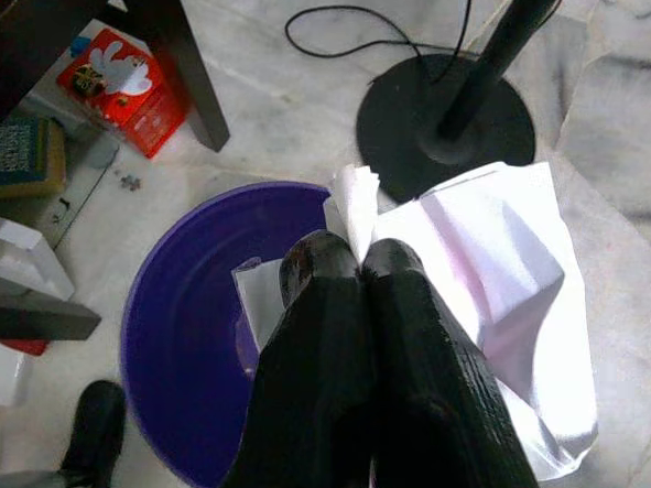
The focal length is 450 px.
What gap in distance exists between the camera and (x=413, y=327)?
64 millimetres

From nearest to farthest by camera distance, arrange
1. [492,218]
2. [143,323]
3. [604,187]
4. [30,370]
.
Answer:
[492,218] → [143,323] → [30,370] → [604,187]

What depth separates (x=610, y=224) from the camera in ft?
2.407

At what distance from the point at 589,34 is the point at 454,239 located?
0.884 meters

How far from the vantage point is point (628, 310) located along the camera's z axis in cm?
70.9

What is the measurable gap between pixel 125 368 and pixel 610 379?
0.685 meters

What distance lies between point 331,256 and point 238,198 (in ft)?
1.096

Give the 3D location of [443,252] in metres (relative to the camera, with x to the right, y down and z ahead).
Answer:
(0.031, 0.002, 0.120)

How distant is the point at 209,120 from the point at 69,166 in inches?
9.63

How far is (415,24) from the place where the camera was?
780 mm

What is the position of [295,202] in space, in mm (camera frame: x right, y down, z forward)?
(-29, -40, 428)

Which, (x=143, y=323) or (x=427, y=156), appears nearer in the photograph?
(x=143, y=323)

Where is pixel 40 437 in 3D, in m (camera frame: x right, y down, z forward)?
(-0.397, 0.270, 0.619)

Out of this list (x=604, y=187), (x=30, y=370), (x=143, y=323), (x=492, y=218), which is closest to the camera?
(x=492, y=218)

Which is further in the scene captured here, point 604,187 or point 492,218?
point 604,187

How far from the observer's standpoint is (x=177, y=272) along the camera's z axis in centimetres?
41.8

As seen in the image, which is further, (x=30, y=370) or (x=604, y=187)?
(x=604, y=187)

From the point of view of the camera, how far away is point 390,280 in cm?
7.5

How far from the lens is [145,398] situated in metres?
0.373

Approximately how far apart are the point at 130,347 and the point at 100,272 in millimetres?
364

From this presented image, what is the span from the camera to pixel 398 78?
74.0 centimetres

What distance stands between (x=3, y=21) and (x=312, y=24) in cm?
58.1

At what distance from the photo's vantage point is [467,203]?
11.7 centimetres
